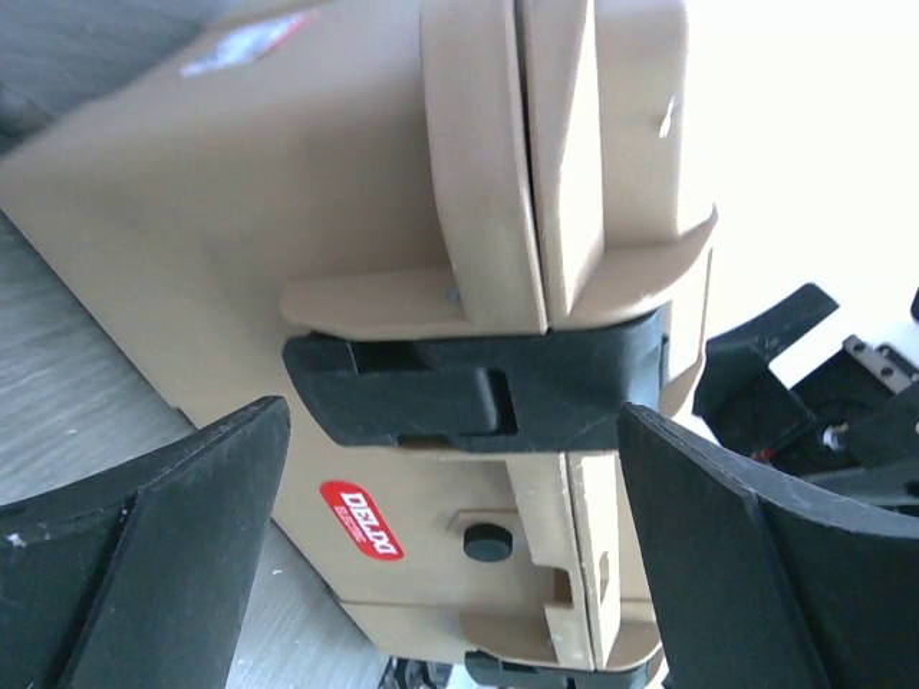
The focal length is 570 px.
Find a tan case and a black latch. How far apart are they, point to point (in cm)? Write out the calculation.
Tan case: pixel (336, 185), depth ≈ 14.3 cm
Black latch: pixel (540, 394), depth ≈ 15.5 cm
Gap in the image plane ≈ 7.6 cm
Depth gap = 15.5 − 14.3 = 1.2 cm
Total distance = √(gap in the image plane² + depth gap²) = √(7.6² + 1.2²) = 7.7 cm
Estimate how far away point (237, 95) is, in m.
0.156
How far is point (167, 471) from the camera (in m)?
0.092
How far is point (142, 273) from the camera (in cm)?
18.0
